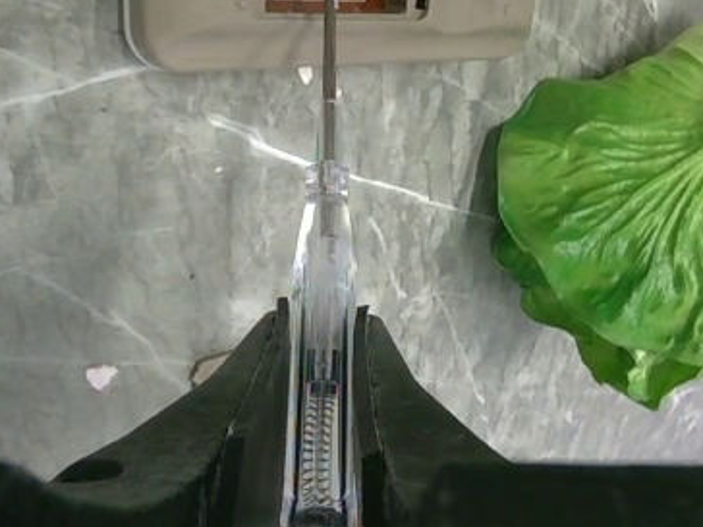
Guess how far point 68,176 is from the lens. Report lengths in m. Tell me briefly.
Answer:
Along the camera's viewing axis, point 68,176 is 0.187 m out.
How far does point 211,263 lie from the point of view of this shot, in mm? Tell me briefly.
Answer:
The depth of point 211,263 is 228 mm.
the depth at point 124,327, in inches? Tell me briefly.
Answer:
Relative to the camera, point 124,327 sits at a depth of 8.6 in.
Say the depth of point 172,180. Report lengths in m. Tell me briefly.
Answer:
The camera sees point 172,180 at a depth of 0.206 m.
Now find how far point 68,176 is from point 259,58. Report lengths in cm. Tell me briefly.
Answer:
The direct distance between point 259,58 and point 68,176 works out to 5.6 cm.
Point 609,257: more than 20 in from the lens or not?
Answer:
No.
